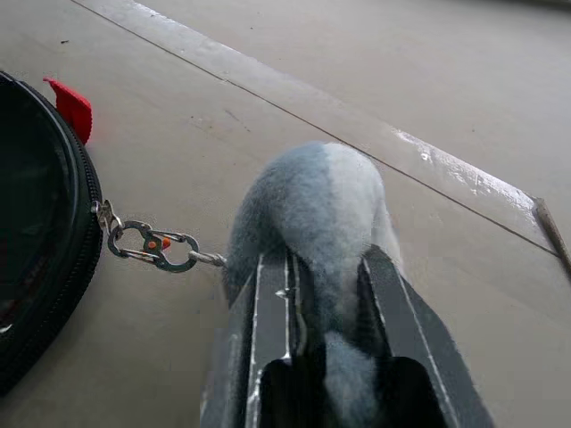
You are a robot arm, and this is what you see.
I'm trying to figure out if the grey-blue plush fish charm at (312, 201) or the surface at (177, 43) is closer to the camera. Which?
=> The grey-blue plush fish charm at (312, 201).
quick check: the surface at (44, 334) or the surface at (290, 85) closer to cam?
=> The surface at (44, 334).
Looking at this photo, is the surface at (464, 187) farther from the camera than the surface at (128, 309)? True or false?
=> True.
